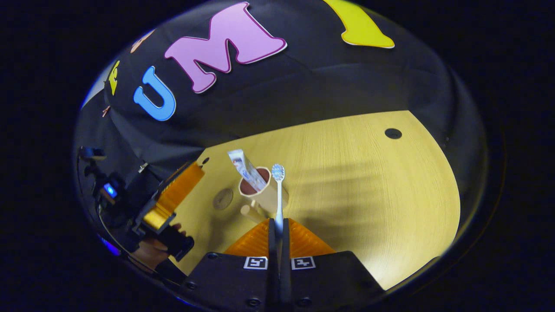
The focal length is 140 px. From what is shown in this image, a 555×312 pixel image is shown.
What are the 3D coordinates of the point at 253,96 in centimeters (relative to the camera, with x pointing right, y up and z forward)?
(-8.1, 23.7, 41.3)

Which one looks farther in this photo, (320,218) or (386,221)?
(320,218)

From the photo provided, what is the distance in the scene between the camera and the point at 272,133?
0.58m

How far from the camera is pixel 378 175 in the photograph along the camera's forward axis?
242 mm

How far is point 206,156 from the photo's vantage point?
0.74 m

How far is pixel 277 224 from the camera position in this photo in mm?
125

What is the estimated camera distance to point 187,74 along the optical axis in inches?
12.25

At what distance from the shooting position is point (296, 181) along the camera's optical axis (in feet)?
1.12

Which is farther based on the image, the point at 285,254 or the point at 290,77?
the point at 290,77

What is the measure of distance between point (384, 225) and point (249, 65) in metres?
0.53

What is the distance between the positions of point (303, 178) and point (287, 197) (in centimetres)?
7.0

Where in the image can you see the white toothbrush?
(278, 191)

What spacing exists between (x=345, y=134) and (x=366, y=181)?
193 mm

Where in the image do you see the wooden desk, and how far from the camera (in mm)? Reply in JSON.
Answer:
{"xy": [368, 182], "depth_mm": 246}

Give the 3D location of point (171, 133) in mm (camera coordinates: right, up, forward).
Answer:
(-637, 182, 645)

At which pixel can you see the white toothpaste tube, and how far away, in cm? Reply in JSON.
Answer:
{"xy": [246, 167], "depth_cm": 25.8}

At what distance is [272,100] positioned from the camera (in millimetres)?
422

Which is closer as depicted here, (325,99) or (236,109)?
(325,99)

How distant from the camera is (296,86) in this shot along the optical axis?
36.0 centimetres

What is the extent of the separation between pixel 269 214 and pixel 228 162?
0.35m
